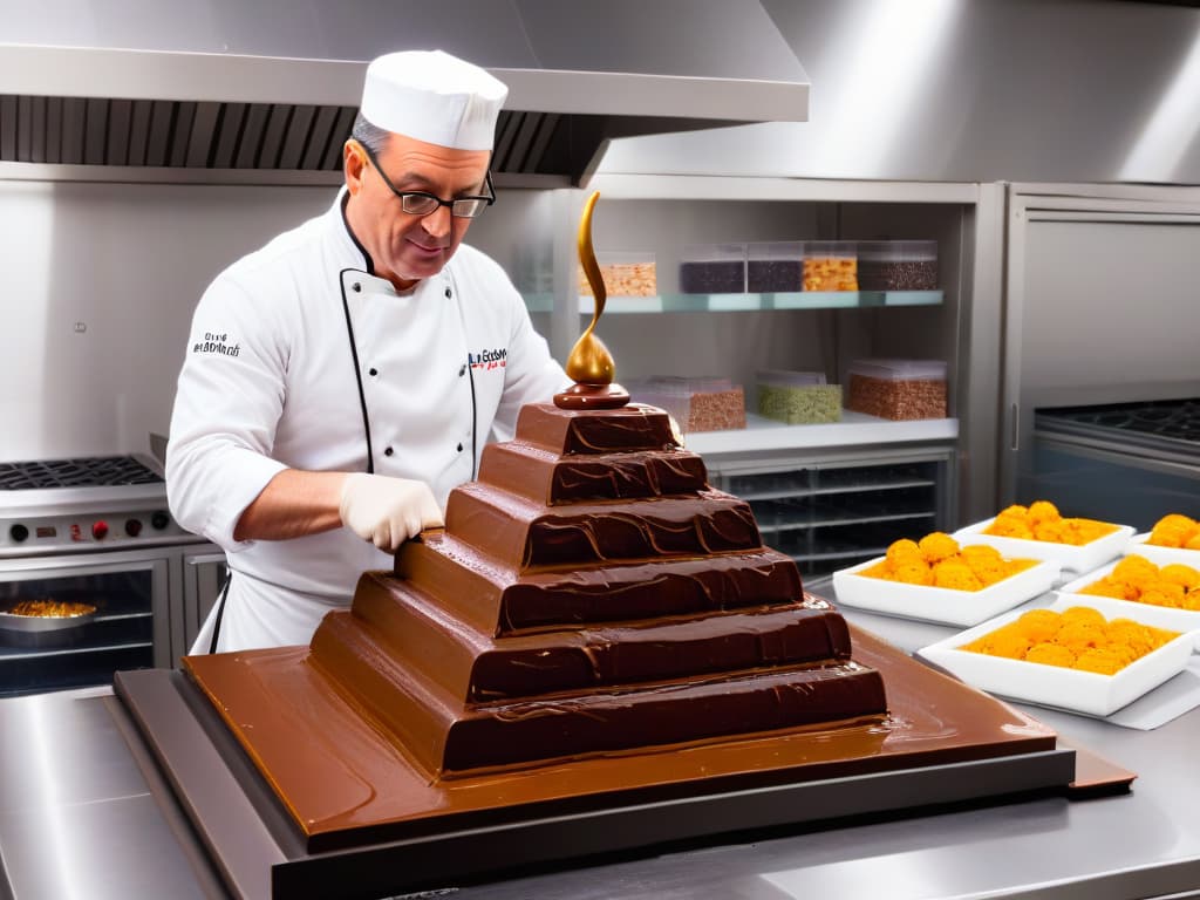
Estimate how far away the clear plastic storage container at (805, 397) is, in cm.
402.7
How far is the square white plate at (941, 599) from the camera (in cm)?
205.9
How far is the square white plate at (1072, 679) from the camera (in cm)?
166.4
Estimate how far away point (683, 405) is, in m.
3.840
